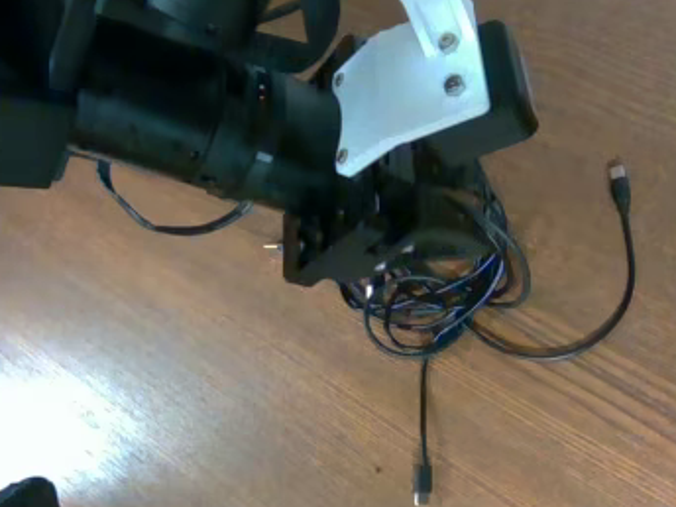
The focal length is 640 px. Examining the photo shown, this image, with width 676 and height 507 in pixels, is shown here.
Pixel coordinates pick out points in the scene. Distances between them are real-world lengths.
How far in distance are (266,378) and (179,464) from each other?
8.5 cm

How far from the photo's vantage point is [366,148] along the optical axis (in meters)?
0.246

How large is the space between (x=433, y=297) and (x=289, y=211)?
0.475 feet

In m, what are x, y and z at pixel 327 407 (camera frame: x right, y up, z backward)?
(-0.007, -0.100, -0.409)

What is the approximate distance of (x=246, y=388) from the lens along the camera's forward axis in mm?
436

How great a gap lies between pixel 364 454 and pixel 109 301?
24.3cm

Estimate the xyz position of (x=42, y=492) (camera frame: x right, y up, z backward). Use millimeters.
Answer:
(-42, -34, -91)

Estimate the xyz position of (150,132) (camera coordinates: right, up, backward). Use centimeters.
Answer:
(-6.5, 4.2, -22.9)

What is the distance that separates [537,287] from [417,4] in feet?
0.689

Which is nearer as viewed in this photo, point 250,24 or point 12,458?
point 250,24

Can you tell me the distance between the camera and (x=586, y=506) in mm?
333

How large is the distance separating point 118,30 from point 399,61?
0.324 feet

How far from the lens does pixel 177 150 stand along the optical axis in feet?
0.780

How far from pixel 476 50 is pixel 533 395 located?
217mm

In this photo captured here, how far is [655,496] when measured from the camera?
32.2 cm

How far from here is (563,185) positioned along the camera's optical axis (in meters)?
0.397

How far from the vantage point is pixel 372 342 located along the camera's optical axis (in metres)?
0.411

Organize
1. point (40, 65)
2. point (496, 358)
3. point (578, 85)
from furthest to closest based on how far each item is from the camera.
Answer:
point (578, 85) → point (496, 358) → point (40, 65)

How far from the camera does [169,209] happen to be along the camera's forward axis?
51.3 centimetres

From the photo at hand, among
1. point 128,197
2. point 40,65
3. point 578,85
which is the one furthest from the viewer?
point 128,197

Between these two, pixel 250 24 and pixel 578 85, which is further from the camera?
pixel 578 85

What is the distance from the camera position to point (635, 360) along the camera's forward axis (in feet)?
1.139

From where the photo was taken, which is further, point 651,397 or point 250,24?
point 651,397
